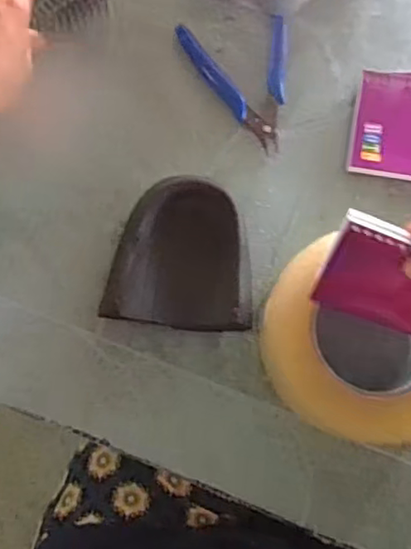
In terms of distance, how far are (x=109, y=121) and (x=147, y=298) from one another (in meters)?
0.146

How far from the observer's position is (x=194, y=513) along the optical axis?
0.530 meters

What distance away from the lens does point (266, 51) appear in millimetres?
460

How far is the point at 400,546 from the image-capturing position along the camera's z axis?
39.8 cm

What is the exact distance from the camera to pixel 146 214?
1.339 ft

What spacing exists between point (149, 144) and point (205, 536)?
331 millimetres

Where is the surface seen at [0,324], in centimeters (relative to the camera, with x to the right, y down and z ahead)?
(-14.6, 3.6, 42.2)

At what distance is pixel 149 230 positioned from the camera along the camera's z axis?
40.4 centimetres

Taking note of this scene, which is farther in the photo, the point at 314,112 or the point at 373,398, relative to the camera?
the point at 314,112

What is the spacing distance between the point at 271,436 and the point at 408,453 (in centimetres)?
9.1

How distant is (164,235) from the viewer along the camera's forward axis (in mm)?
404

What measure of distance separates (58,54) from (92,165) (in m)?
0.095

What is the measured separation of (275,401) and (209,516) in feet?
0.589

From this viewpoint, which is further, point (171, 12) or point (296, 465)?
point (171, 12)

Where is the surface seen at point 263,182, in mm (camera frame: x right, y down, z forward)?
(42, -68, 439)

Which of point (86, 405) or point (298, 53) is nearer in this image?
point (86, 405)

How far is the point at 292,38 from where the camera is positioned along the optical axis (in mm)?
467

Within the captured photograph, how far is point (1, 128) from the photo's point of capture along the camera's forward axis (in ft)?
1.458

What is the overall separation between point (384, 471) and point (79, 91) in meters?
0.347

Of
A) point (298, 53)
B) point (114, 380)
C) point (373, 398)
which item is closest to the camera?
point (373, 398)

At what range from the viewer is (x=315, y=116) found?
45.3 cm

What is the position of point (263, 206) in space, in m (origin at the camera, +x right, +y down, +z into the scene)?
(0.042, -0.050, 0.437)

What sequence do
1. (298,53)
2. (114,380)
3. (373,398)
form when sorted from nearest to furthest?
(373,398), (114,380), (298,53)
